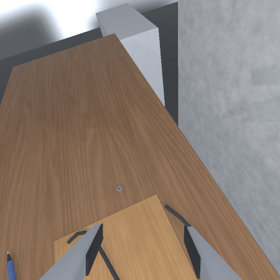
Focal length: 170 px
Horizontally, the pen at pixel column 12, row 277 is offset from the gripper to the left.
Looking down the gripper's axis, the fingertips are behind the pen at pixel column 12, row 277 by 13 centimeters.
